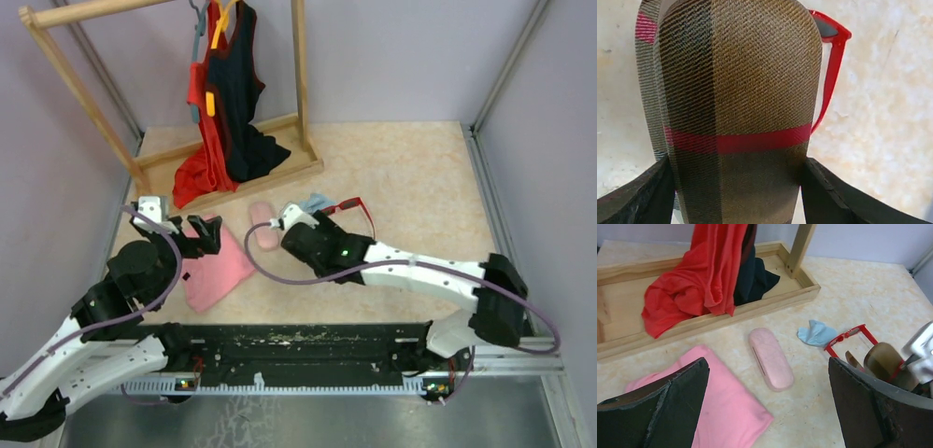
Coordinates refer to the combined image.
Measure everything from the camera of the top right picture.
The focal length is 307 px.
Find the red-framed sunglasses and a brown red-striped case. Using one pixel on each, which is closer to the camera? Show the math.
Red-framed sunglasses: pixel (835, 63), depth ≈ 34.8 cm
Brown red-striped case: pixel (735, 86), depth ≈ 10.2 cm
Compare the depths: 10.2 < 34.8
Answer: brown red-striped case
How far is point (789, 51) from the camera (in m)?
0.10
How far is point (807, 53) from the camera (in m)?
0.10
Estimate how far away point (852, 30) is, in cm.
39.5
